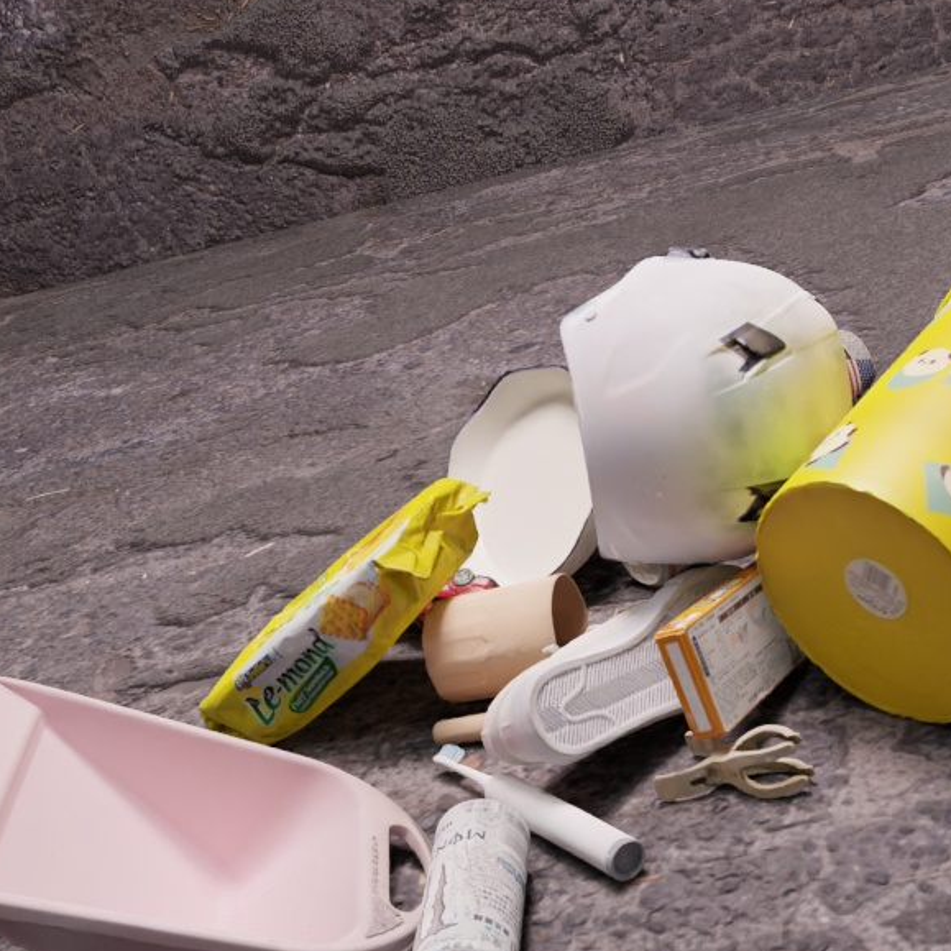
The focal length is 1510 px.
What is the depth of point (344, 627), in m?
1.118
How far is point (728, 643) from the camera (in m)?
0.991
